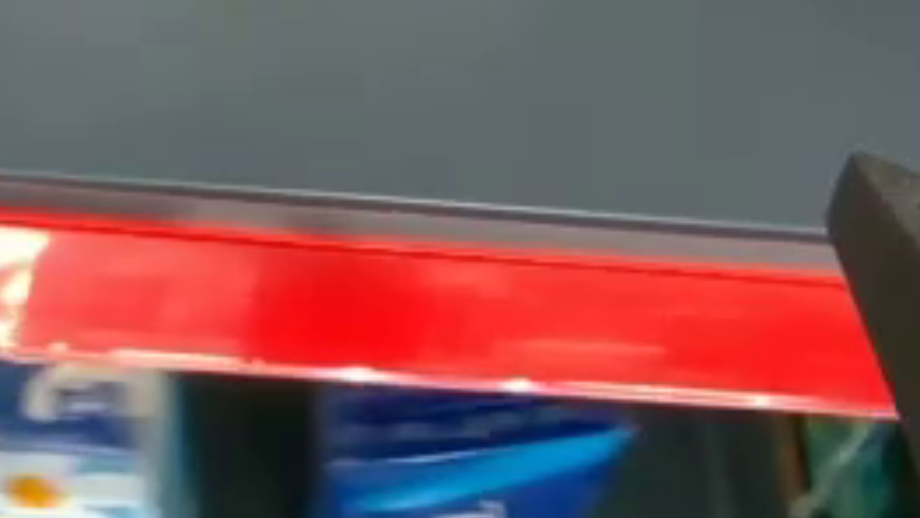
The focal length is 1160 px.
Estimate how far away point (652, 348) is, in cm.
28.4
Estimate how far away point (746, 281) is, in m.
0.28
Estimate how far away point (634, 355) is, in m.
0.28
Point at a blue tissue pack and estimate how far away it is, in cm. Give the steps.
Pixel: (460, 474)
Edge pixels: (320, 491), (603, 491)
Apparent size = 603 - 320 = 283 px
Real size ≈ 14.8 cm
Depth = focal length · real size / apparent size = 1160 · 14.8 / 283 = 60.7 cm
